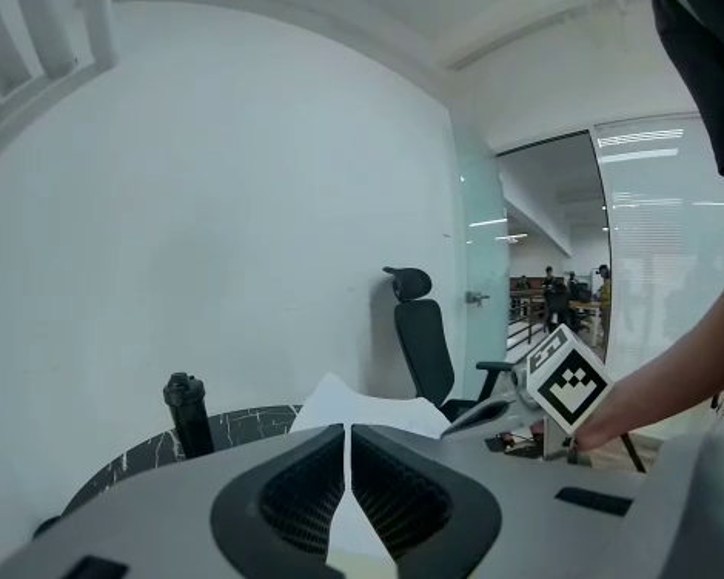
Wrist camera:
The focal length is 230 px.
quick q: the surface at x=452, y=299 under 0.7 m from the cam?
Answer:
no
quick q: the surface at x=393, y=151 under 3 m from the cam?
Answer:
yes
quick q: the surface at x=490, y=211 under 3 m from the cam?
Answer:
yes
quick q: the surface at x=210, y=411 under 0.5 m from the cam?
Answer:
no
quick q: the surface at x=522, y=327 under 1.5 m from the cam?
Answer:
no
